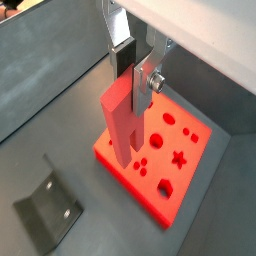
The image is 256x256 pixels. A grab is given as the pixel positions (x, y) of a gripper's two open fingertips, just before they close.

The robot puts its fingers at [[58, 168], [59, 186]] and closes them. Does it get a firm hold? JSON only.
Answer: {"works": false, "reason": "finger_hits_object"}

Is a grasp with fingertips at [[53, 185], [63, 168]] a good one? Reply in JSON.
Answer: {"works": true}

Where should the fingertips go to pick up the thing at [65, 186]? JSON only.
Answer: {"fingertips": [[53, 181], [63, 171]]}

